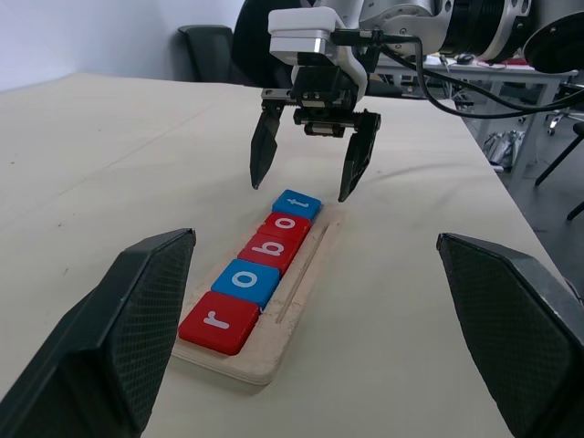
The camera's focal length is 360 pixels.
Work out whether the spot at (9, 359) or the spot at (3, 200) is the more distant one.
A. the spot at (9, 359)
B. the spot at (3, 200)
B.
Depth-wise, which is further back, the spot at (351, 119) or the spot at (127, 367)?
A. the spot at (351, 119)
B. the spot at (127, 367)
A.
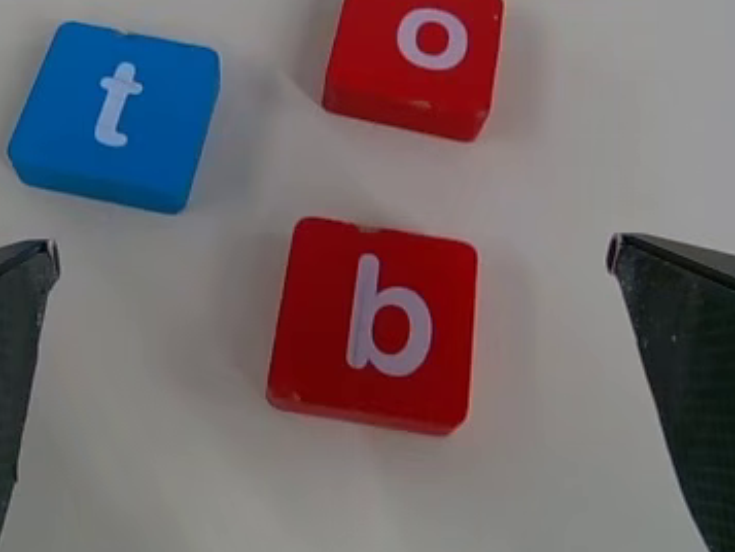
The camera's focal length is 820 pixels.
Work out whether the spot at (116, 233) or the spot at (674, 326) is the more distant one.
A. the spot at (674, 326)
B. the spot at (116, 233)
B.
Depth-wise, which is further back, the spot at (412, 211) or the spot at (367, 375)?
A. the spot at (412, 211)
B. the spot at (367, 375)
A.
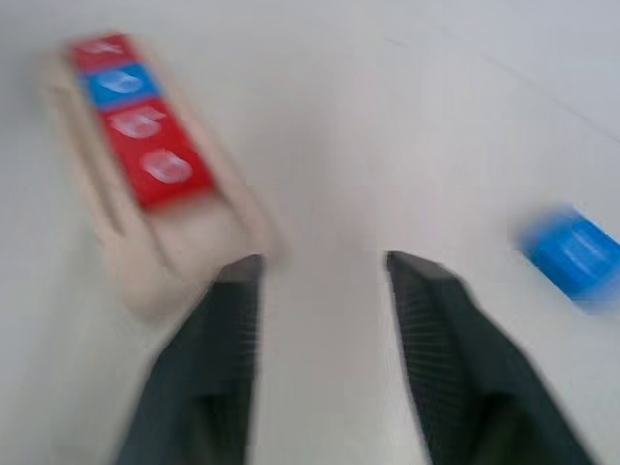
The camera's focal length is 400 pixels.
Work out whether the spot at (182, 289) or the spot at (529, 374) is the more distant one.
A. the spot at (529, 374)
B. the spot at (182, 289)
B.
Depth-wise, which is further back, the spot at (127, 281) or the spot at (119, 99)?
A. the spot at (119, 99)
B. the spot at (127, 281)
A.
